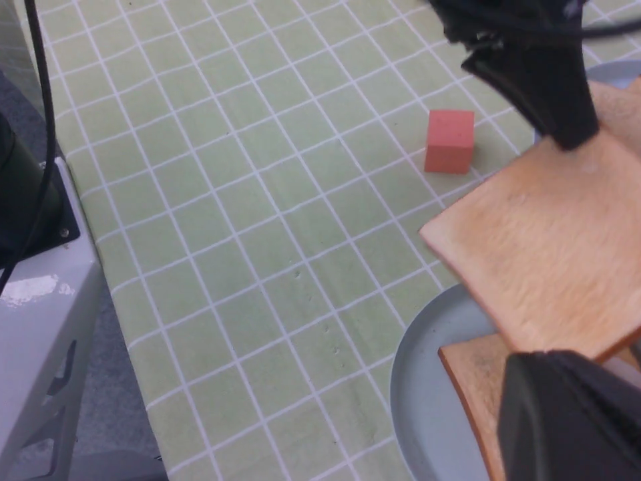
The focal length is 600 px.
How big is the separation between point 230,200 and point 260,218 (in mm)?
32

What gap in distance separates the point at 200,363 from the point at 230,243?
0.101 m

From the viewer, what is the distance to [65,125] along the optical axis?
560 mm

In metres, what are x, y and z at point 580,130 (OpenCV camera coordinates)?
(0.145, -0.061, 0.345)

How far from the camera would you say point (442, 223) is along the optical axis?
35.5 centimetres

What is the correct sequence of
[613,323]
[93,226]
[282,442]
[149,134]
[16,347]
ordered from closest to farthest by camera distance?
[613,323], [282,442], [16,347], [93,226], [149,134]

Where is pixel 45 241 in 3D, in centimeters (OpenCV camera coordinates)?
(-22.4, 0.1, 48.8)

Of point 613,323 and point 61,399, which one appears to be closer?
point 613,323

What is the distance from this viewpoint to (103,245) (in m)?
0.491

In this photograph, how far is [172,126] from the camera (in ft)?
1.805

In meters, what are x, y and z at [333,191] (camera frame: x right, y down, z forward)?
(0.011, -0.041, 0.503)

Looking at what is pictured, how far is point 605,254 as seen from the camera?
0.321 meters

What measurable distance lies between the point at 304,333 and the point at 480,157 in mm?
210

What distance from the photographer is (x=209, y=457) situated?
15.84 inches

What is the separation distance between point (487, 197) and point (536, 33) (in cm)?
10.2

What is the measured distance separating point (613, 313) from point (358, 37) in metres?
0.383

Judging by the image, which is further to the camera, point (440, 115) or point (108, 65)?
point (108, 65)

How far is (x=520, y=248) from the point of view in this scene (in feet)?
1.102

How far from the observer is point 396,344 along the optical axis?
433 mm

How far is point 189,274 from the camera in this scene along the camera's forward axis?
472 mm

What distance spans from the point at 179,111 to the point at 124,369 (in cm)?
73.8

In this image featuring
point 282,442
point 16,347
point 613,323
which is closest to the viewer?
point 613,323

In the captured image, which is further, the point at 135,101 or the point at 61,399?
the point at 135,101
